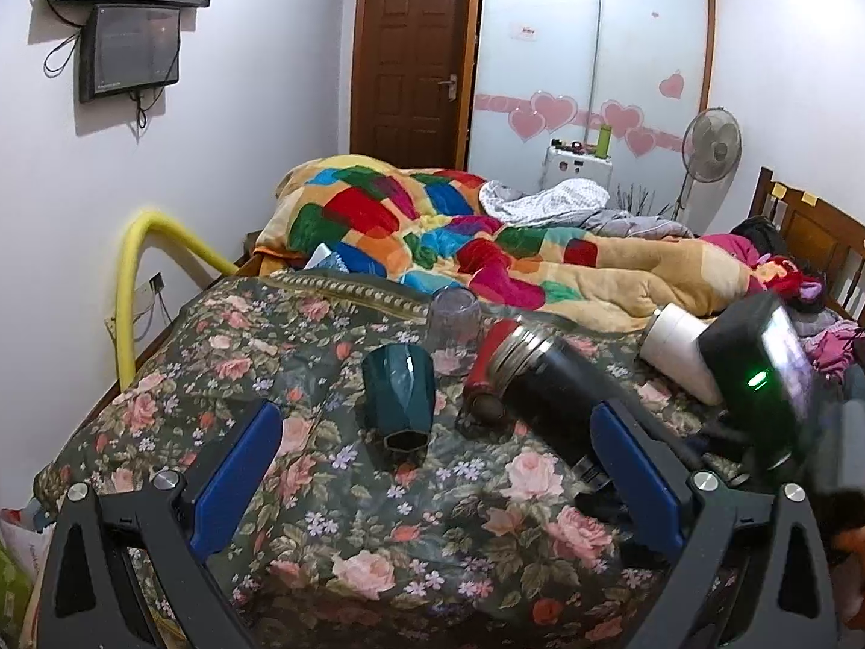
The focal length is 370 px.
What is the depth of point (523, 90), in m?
1.90
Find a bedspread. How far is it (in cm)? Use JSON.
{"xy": [376, 511], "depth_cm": 27.6}
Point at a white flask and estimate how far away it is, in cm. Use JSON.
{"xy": [677, 349], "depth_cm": 37.8}
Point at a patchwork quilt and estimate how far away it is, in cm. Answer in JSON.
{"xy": [436, 234], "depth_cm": 95.3}
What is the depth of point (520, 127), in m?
2.02
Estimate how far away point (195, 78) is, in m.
1.04
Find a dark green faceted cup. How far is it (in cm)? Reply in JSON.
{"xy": [401, 400], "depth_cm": 31.5}
